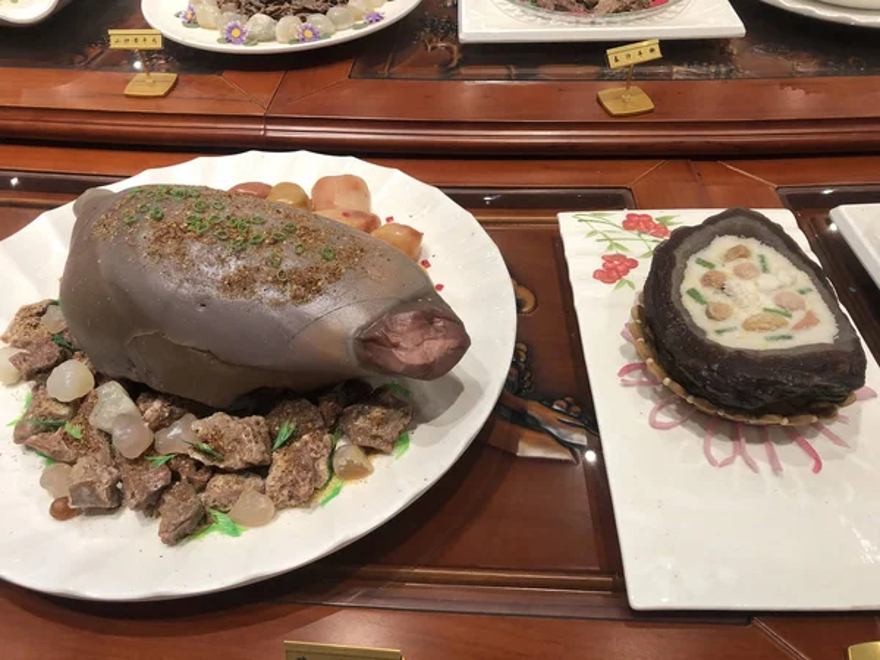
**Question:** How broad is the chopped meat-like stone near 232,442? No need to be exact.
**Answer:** 5 cm

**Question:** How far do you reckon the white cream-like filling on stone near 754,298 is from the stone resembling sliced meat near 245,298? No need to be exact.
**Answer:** 38 cm

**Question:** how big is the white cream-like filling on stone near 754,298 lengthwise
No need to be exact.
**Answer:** 12 cm

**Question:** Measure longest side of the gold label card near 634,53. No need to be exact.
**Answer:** 5 cm

